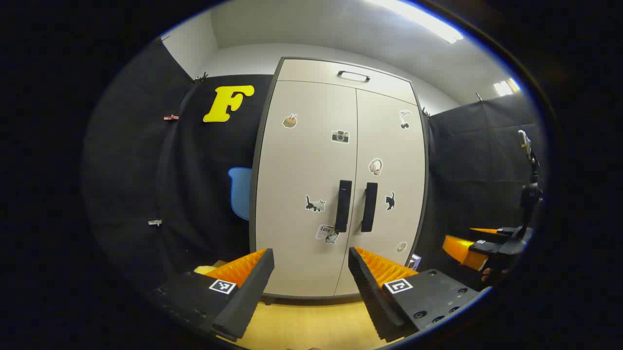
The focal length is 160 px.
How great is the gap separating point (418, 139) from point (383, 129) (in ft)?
0.434

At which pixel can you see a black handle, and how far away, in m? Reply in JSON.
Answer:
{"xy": [354, 76], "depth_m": 0.411}

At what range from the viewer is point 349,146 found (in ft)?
1.305

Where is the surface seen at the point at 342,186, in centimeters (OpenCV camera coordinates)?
(7.4, 2.4, 35.9)

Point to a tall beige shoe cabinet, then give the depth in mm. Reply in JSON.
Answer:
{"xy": [311, 161], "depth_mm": 393}

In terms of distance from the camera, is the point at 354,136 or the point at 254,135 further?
the point at 254,135

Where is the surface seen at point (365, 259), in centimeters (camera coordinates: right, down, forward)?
(4.8, 8.2, 11.4)

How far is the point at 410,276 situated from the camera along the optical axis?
67 mm

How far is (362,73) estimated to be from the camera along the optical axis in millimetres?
413

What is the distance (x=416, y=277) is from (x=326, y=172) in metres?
0.343

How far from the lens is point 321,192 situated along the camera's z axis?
0.391 metres

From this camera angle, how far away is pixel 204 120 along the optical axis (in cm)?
71.9

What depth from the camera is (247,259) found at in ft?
0.373

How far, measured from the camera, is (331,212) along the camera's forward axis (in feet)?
1.280

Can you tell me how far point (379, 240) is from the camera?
390 mm

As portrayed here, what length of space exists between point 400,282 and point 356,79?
573mm

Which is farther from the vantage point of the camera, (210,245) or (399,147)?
(210,245)

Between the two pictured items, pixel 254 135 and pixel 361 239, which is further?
pixel 254 135

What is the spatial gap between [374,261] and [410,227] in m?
0.397
